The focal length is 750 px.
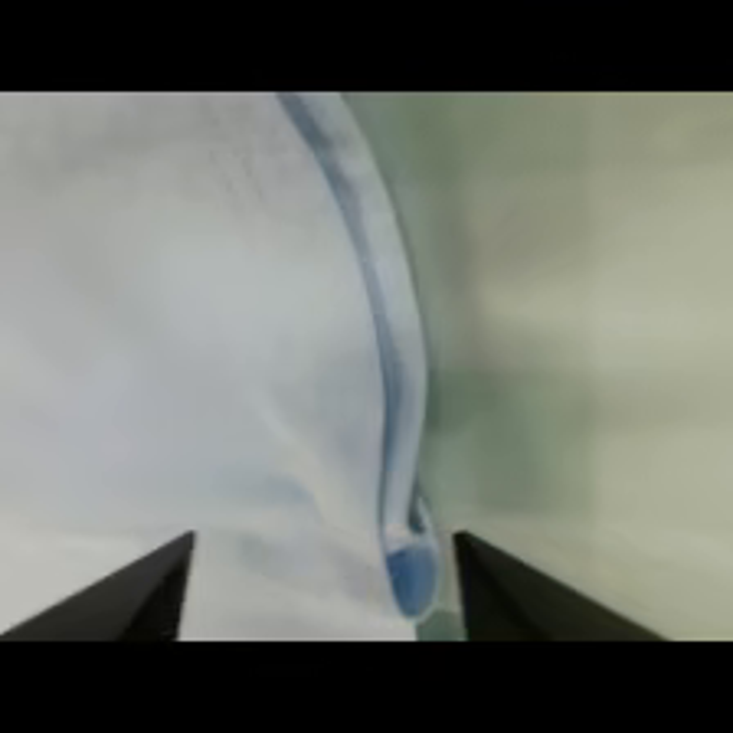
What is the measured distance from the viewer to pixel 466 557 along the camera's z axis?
0.186 meters

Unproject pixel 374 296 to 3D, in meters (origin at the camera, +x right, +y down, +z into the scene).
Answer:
(0.013, -0.026, 0.173)

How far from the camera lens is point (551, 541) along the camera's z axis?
20.4 cm

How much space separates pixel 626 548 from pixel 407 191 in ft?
0.360

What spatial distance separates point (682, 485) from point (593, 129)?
0.286 ft

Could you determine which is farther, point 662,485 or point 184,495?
point 184,495

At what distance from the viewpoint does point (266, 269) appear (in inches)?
7.09

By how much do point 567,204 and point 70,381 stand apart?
6.25 inches

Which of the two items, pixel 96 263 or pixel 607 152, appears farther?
pixel 96 263

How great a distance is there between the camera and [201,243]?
0.598 ft

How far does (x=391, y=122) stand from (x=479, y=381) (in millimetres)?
63

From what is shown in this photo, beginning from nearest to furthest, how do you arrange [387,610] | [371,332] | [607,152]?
[607,152]
[371,332]
[387,610]

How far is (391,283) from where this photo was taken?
0.557ft

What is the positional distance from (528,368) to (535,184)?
0.143 ft

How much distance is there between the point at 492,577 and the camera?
16.7 cm

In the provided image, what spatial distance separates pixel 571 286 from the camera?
15.5cm

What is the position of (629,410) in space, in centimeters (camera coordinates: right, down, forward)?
(7.0, 0.1, 16.8)

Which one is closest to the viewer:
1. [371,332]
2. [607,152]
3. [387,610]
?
[607,152]

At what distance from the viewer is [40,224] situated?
19.8 cm

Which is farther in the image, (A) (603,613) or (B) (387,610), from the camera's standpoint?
(B) (387,610)

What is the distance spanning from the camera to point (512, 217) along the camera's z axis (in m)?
0.150

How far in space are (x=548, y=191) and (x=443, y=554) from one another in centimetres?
11.5

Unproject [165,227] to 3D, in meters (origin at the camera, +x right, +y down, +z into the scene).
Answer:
(-0.037, -0.044, 0.183)
